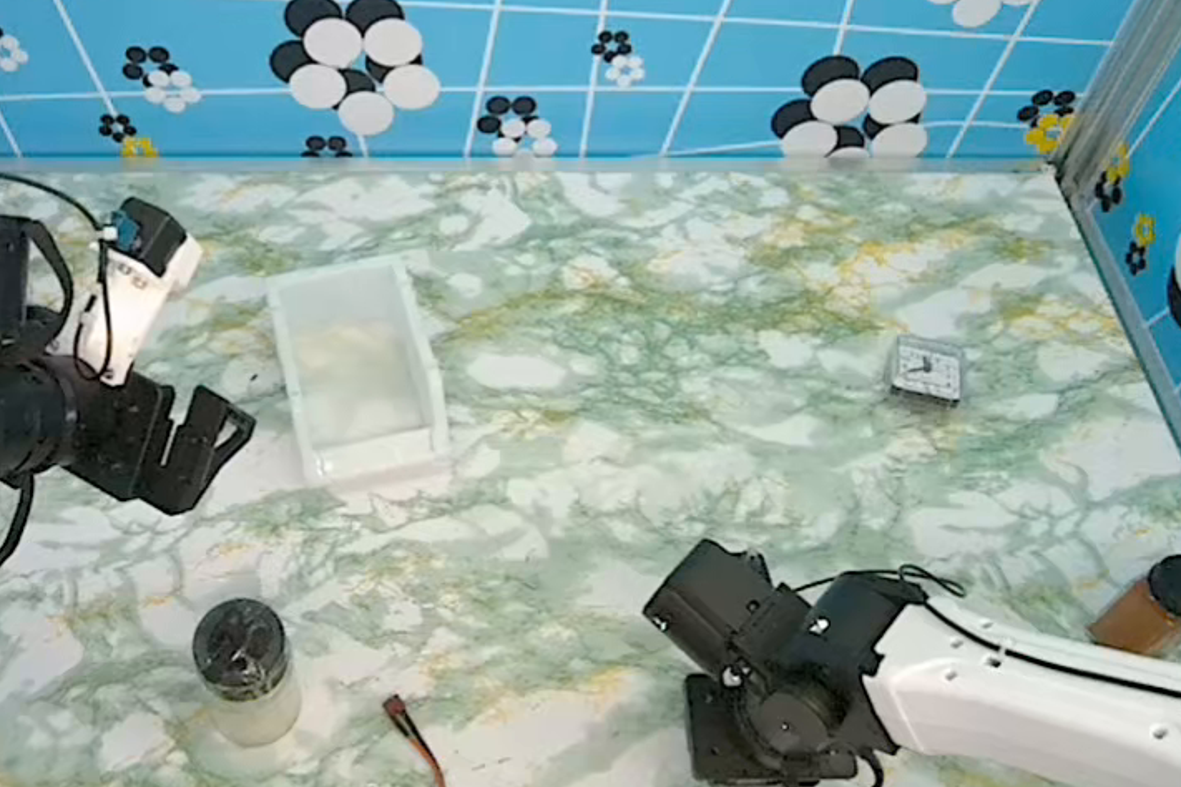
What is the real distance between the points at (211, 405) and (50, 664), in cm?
38.8
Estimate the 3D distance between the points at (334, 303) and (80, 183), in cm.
34.8
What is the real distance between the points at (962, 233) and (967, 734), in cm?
70.2
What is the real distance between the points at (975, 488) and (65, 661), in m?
0.729
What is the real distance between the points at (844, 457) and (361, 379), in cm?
41.4
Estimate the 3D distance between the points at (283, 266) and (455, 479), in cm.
27.5
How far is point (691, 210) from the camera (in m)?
1.195
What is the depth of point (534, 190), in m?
1.209
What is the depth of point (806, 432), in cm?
103.4
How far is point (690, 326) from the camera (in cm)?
110.0
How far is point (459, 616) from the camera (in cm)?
92.8
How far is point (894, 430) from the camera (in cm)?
103.3
